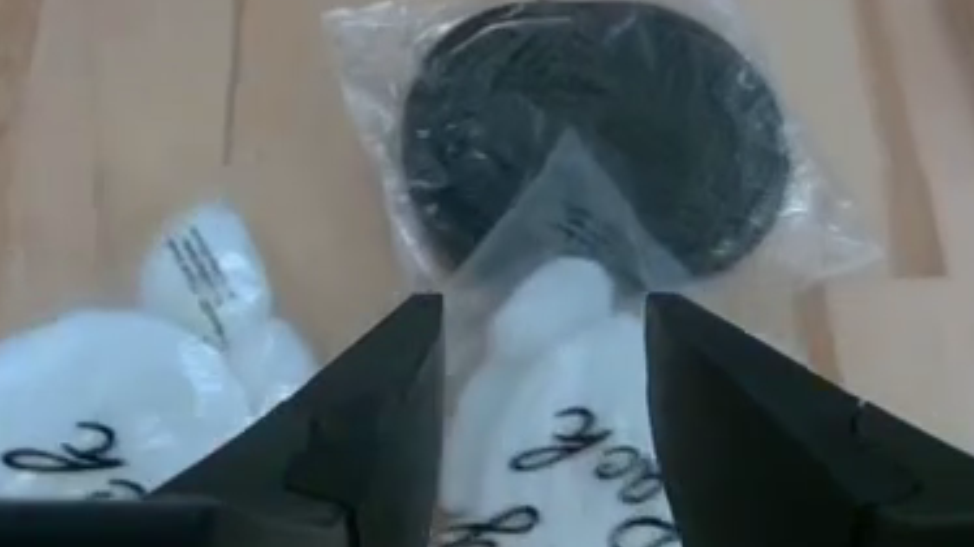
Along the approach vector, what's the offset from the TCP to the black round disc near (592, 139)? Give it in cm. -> 9.0
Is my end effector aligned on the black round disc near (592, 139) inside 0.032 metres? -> yes
